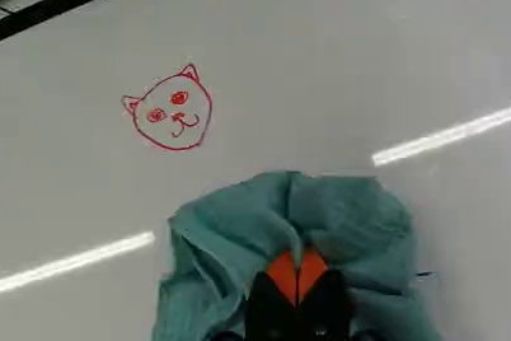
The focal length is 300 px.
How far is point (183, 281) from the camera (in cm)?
19.7
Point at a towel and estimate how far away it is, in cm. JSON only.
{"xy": [228, 233], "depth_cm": 19.2}
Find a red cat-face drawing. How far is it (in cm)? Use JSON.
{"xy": [172, 116], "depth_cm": 27.5}
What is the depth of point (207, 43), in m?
0.29
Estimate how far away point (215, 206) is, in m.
0.20
